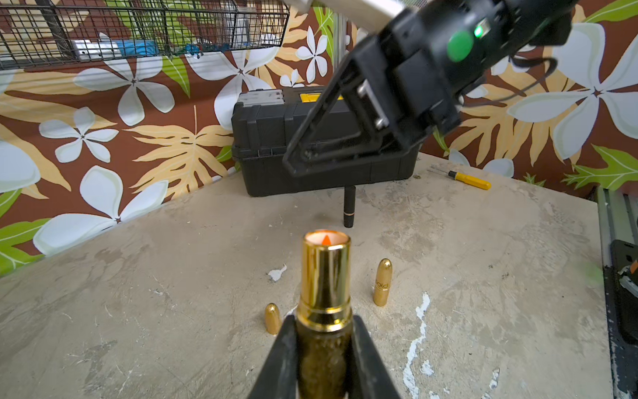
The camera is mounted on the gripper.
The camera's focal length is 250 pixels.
What's the depth to pixel (x=477, y=29)? Tell me briefly.

13.6 centimetres.

How far away from the viewer does pixel (x=448, y=47) sit? Tell me briefly.

That's 13.9 centimetres.

Pixel (x=571, y=167) is how far from the camera? Tell me briefly.

Estimated at 55.9 centimetres.

Checking: how far is pixel (x=55, y=345) from my camera right now? Tell me briefly.

31.8 centimetres from the camera.

Is it pixel (x=362, y=310) or pixel (x=316, y=319) that's farther from the camera? Tell me briefly.

Farther: pixel (x=362, y=310)

what is distance of pixel (x=485, y=25) to the camera
Tell me briefly.

Pixel (x=485, y=25) sits about 13.6 centimetres away.

Not the pixel distance, the real one: how far is pixel (x=362, y=310) from pixel (x=485, y=25)? Tell me briefly.

approx 31.0 centimetres

